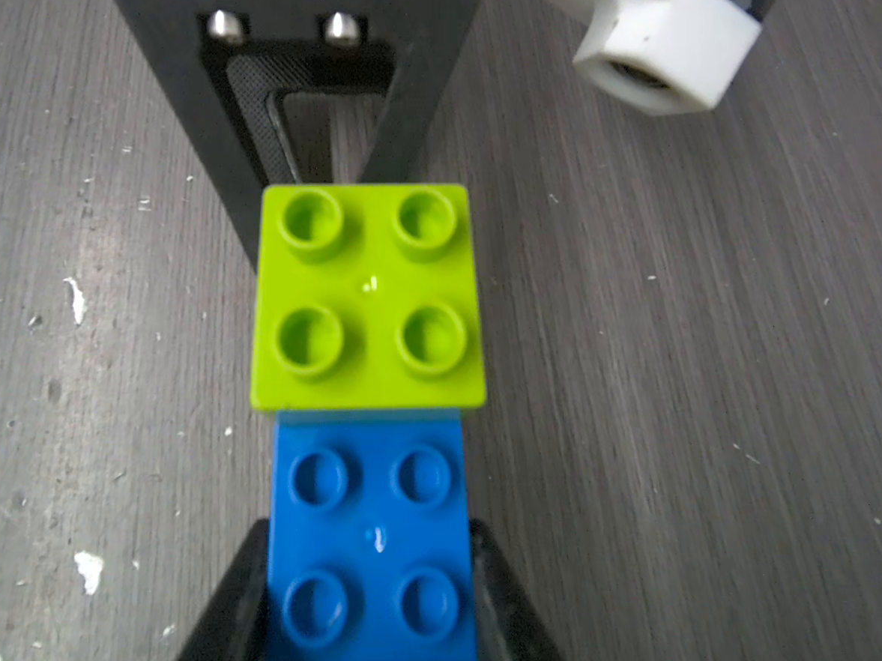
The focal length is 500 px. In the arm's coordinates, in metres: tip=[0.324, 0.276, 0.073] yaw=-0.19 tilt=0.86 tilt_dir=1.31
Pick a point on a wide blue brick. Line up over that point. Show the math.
Wide blue brick: pixel (371, 543)
Where the gripper would land: (389, 544)
Gap right in the picture ≈ -0.005 m
Gap up in the picture ≈ 0.002 m
Picture right, in the arm's axes = (cos(yaw), sin(yaw)) = (cos(-0.19), sin(-0.19)) = (0.982, -0.189)
Picture up, in the arm's axes = (-sin(yaw), cos(yaw)) = (0.189, 0.982)
Move = gap right · picture right + gap up · picture up = -0.005 · (0.982, -0.189) + 0.002 · (0.189, 0.982) = (-0.005, 0.003) m
New position = tip + move = (0.324, 0.276) + (-0.005, 0.003) = (0.319, 0.279) m
Distance to move = √((-0.005)² + 0.003²) = 0.006 m
Lined up before moving (within 0.02 m)? 0.006 < 0.02, so yes
